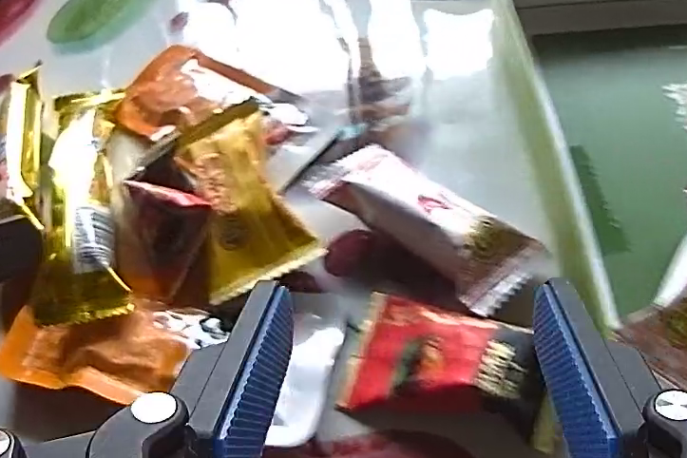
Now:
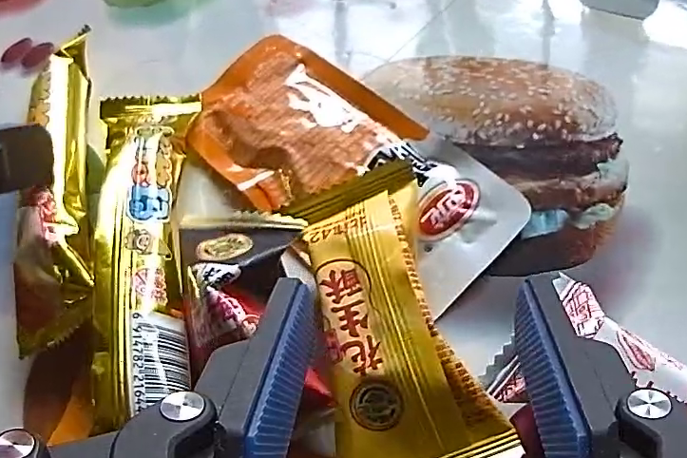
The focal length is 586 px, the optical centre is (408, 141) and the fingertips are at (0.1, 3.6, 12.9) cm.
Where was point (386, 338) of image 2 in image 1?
[235, 191]
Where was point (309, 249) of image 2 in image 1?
[190, 152]
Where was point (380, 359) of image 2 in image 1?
[232, 202]
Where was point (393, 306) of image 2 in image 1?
[239, 172]
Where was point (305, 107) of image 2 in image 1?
[193, 84]
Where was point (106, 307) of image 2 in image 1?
[56, 228]
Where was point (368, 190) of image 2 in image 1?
[228, 119]
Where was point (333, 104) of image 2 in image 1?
[212, 80]
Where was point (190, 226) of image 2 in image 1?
[118, 168]
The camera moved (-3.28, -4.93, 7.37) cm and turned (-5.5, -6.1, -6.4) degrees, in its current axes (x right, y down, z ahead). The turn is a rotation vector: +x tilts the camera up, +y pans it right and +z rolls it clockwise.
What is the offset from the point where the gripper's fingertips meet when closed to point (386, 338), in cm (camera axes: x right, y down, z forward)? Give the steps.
In image 1: (235, 191)
Lens distortion: small
With the camera's turn undone = (235, 191) rotated by (5.5, 6.1, 6.4) degrees = (300, 119)
Shift in y = 119 - 338 = -219 px
Pixels from centre = 119 - 141 = -22 px
Depth = (focal length * move down - pixels from centre * move ahead) / shift = (586 * (-4.93) - (-22) * 7.37) / (-219) = (-2888.98 - (-162.14)) / (-219) = -2726.84 / (-219) = 12.5 cm
Right of the camera: about -0.5 cm
Down from the camera: about 4.4 cm
From the fingertips = (right, down, depth) - fingertips = (-0.5, 4.4, 12.5) - (0.1, 3.6, 12.9) = (-0.6, 0.8, -0.4) cm
Between the fingers? yes
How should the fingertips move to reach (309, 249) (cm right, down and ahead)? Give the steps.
In image 1: (190, 152)
Lens distortion: small
With the camera's turn undone = (190, 152) rotated by (5.5, 6.1, 6.4) degrees = (261, 76)
Shift in y = 76 - 249 = -173 px
Pixels from centre = 76 - 141 = -65 px
Depth = (focal length * move down - pixels from centre * move ahead) / shift = (586 * (-4.93) - (-65) * 7.37) / (-173) = (-2888.98 - (-479.05)) / (-173) = -2409.93 / (-173) = 13.9 cm
Right of the camera = (x - centre x) * depth / focal length = (309 - 408) * 13.9 / 586 = -2.3 cm
Down from the camera = (y - centre y) * depth / focal length = (249 - 141) * 13.9 / 586 = 2.6 cm
From the fingertips = (right, down, depth) - fingertips = (-2.3, 2.6, 13.9) - (0.1, 3.6, 12.9) = (-2.4, -1.0, 1.0) cm
Between the fingers? maybe
